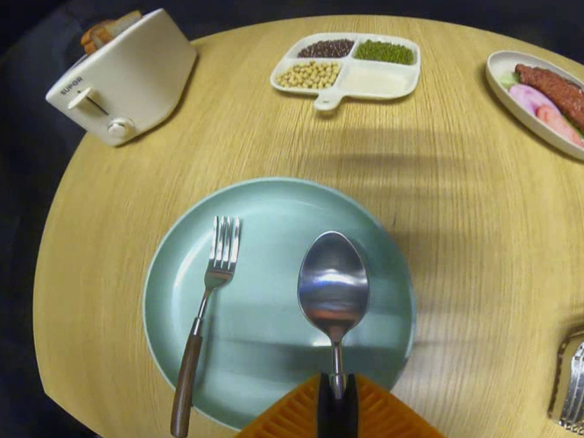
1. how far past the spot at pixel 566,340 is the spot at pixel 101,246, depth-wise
15.3 cm
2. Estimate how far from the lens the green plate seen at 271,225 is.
22.9 cm
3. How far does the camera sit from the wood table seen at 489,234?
18.8 cm
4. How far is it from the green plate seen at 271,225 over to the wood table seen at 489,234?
17.6 cm
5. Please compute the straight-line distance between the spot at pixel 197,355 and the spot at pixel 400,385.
15.4 cm
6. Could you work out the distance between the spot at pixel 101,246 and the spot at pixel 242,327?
21.6 cm
